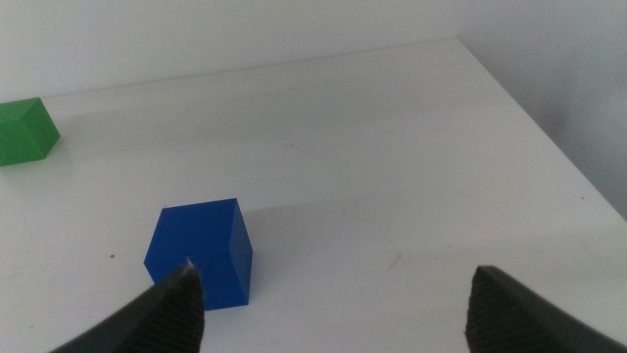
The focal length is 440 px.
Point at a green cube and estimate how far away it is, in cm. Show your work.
Location: (29, 132)
Opposite edges: (21, 100), (31, 160)
Apparent size = sqrt((31 - 21)**2 + (160 - 100)**2) = 61 px
Physical size ~ 6.9 cm
Depth = focal length * physical size / apparent size = 440 * 6.9 / 61 = 49.8 cm
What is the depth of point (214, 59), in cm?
61.9
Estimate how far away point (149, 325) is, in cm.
8.4
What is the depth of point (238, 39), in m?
0.604
